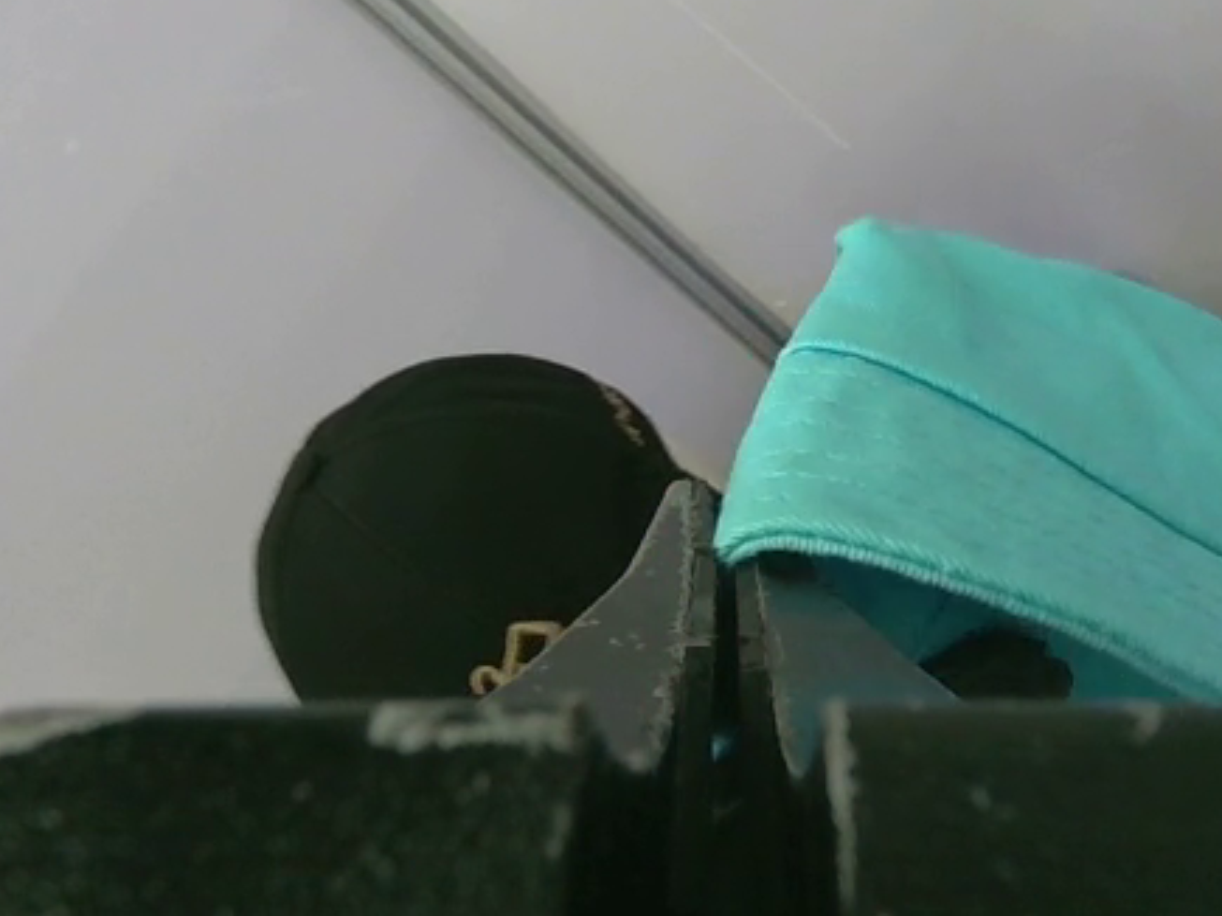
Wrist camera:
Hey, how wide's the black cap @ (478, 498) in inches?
6.0
